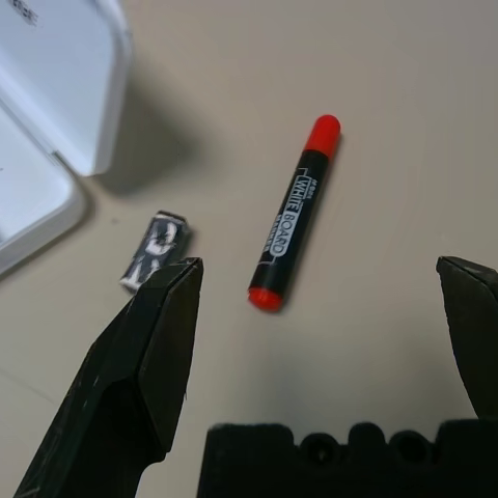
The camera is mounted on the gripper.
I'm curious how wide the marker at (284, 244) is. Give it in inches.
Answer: 0.6
